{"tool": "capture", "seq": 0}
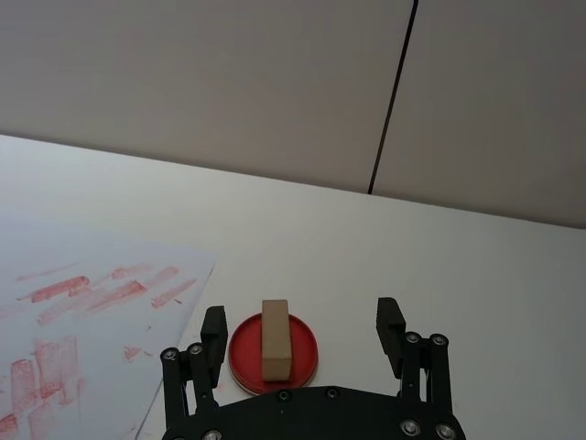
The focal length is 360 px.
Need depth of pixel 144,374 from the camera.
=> 25.0 cm.
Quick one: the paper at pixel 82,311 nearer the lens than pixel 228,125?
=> Yes.
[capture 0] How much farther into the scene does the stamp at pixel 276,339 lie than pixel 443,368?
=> 9.7 cm.
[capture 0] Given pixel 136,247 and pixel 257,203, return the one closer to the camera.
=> Pixel 136,247.
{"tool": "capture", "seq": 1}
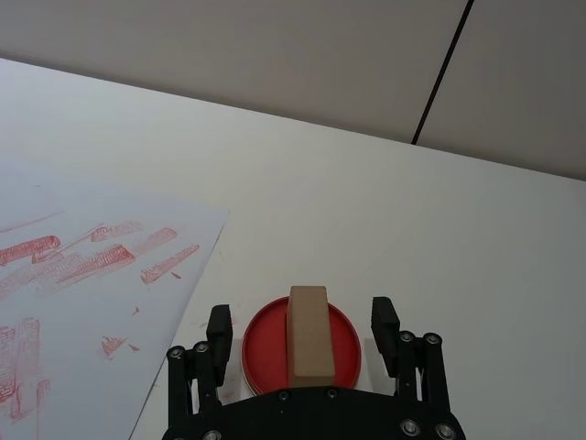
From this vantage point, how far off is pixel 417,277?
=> 24.8 cm.
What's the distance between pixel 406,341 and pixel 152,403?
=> 12.8 cm.
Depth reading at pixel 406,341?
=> 15.1 cm.
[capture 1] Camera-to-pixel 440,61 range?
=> 29.1 cm.
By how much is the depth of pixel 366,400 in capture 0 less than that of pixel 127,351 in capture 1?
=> 8.8 cm.
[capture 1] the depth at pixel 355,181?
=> 30.1 cm.
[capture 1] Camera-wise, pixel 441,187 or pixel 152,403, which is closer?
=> Pixel 152,403.
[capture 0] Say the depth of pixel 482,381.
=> 26.6 cm.
